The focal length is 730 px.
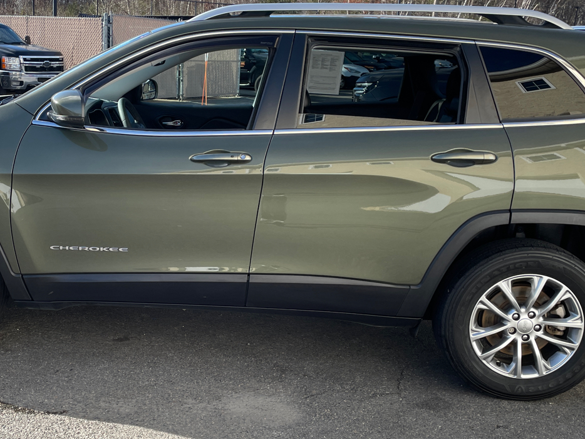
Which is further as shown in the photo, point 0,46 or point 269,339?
point 0,46

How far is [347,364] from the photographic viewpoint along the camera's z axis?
13.5 ft

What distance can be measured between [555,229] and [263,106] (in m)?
1.72

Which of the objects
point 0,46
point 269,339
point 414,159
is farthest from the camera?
point 0,46

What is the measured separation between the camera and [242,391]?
368cm

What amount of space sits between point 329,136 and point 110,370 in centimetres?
167

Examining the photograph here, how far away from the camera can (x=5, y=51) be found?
1729 cm

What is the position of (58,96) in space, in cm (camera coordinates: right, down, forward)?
(-112, -59, 344)

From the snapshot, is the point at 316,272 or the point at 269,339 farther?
the point at 269,339

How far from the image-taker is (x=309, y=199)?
3.56 meters

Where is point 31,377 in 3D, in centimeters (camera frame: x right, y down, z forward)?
(-134, 82, 364)

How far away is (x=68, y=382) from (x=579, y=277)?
101 inches

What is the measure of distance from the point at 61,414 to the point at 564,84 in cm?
289

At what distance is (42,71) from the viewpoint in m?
17.6

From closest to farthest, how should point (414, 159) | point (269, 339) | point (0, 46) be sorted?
point (414, 159)
point (269, 339)
point (0, 46)

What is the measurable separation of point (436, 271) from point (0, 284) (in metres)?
2.25

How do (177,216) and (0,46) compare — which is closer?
(177,216)

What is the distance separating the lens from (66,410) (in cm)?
335

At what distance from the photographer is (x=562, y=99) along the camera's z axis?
12.1 feet

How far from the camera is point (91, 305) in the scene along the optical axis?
421cm

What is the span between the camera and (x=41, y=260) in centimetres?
363

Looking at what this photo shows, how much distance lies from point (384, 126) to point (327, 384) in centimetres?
136

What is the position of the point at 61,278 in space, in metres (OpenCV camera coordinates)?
(-1.19, 0.31, 3.65)
